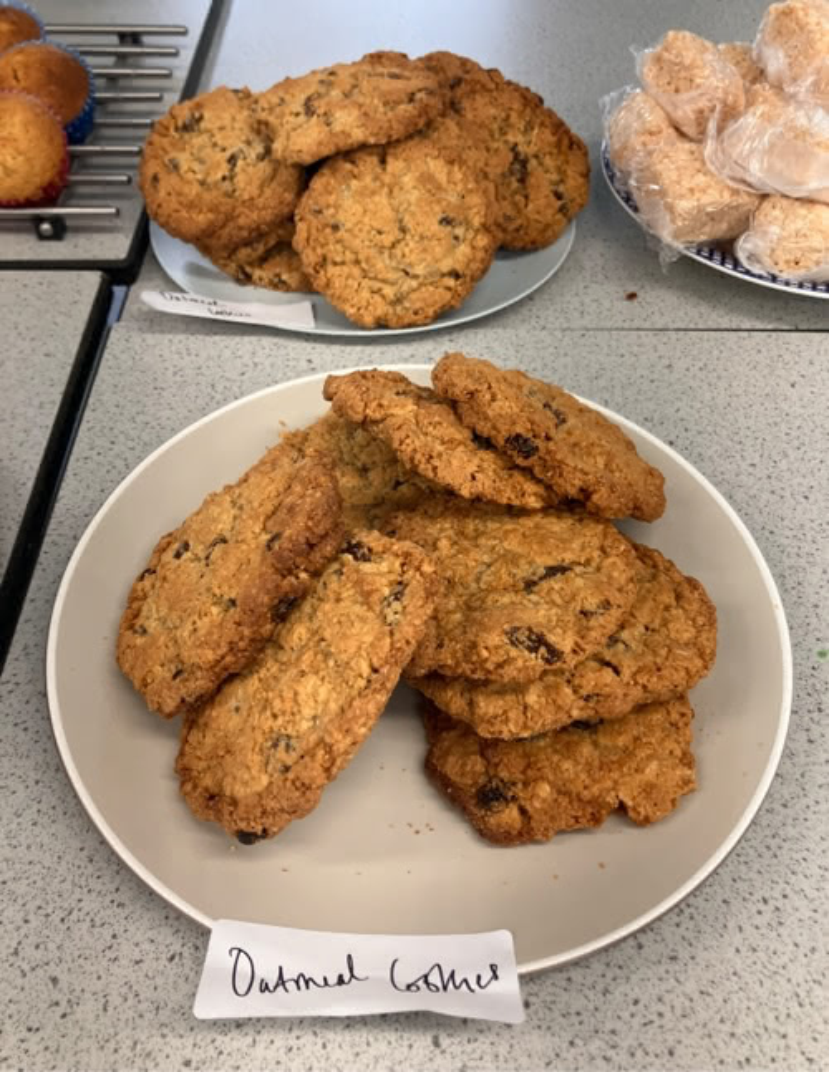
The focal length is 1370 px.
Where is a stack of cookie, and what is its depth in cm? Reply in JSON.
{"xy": [431, 607], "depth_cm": 45.6}
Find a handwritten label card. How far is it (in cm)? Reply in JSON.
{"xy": [355, 973], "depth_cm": 44.8}
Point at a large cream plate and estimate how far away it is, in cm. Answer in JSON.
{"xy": [385, 787], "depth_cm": 50.4}
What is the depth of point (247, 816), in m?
0.448
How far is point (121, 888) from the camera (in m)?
0.495
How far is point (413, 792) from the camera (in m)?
0.503
